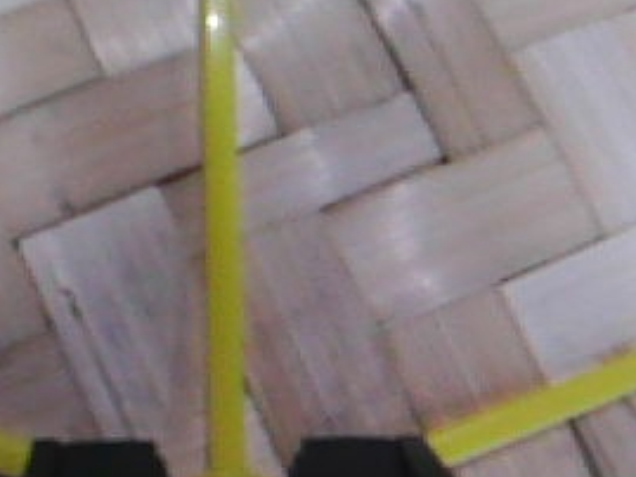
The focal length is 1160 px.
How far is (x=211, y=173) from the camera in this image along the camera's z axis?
0.480 ft

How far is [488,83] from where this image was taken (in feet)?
0.511

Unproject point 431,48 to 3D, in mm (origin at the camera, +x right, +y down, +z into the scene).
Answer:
(15, -25, 156)

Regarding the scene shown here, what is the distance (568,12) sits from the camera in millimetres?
161

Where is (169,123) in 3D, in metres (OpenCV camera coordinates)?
(-0.019, -0.015, 0.148)

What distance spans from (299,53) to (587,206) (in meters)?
0.042

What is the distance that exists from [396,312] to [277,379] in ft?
0.055

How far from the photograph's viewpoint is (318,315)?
0.469ft

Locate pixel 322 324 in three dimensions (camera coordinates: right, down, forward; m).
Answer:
(0.001, 0.011, 0.143)

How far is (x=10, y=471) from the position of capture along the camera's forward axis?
13.6cm

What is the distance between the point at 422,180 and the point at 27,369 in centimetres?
5.5

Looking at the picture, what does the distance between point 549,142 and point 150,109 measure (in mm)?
52

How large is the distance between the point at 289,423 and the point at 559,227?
4.3cm

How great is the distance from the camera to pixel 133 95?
148mm

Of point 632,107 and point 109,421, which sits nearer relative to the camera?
point 109,421

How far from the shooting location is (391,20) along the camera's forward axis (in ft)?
0.511

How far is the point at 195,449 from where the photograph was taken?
0.452 feet

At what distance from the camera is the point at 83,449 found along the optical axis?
0.109 meters

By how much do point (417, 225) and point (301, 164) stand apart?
0.65 inches
